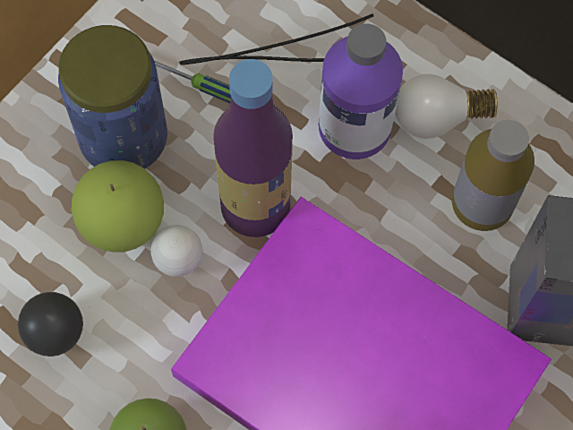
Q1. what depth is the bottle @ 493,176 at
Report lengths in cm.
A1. Close to 97.9 cm.

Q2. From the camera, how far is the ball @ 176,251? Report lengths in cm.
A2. 101.7 cm.

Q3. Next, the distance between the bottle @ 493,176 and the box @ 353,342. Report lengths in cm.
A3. My estimate is 17.3 cm.

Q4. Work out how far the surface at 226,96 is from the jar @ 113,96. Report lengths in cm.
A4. I'd say 15.9 cm.

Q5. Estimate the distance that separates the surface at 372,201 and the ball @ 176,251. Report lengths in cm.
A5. Somewhere around 17.9 cm.

